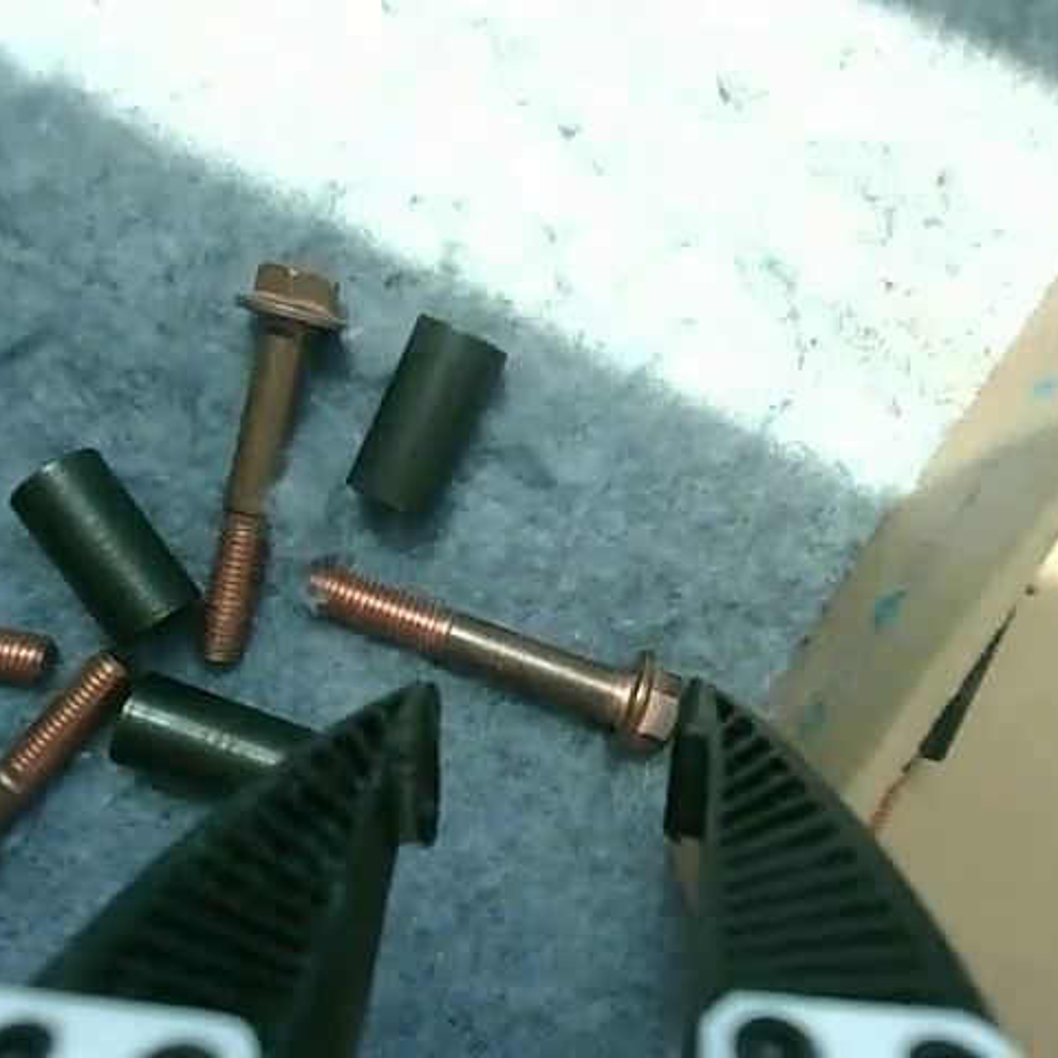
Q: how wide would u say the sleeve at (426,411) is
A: 1.7 centimetres
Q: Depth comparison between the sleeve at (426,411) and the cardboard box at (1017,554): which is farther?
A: the sleeve
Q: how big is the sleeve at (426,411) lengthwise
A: 3.4 centimetres
